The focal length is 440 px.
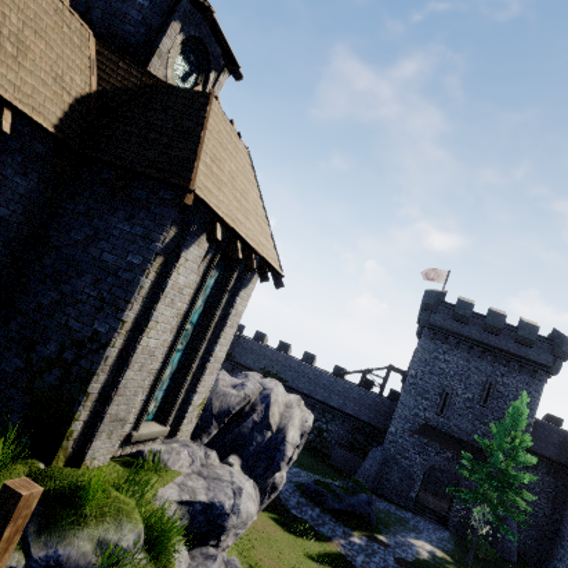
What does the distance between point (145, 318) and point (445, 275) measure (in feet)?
131

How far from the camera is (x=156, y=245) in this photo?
9067mm

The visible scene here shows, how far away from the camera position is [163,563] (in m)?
8.15

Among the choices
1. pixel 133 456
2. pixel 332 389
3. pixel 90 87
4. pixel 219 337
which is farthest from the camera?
pixel 332 389

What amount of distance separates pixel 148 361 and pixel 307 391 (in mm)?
34297

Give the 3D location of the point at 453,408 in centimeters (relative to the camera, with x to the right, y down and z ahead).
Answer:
(1384, 1001, 3652)

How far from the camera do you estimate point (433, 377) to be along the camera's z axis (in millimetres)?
37354

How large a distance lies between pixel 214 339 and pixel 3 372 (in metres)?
5.29

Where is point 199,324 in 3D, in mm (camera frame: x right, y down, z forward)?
(-2324, 1073, 12366)

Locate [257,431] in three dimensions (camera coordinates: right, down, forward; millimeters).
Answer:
(-882, 4961, 15384)

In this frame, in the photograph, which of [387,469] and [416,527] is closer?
[416,527]

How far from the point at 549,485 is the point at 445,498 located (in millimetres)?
9443

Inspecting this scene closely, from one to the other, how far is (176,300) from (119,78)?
6.01 meters

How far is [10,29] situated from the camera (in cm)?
811

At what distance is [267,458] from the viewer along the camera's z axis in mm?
15142

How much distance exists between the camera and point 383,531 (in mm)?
26987

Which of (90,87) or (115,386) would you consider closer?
(115,386)

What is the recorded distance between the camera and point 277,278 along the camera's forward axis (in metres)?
15.0

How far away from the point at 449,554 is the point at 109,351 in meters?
28.0

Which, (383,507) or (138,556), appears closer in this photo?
(138,556)

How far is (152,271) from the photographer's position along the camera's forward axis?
920cm

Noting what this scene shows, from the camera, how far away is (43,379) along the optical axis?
9.02m

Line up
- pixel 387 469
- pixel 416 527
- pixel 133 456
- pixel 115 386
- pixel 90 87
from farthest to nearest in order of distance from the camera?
pixel 387 469
pixel 416 527
pixel 133 456
pixel 90 87
pixel 115 386
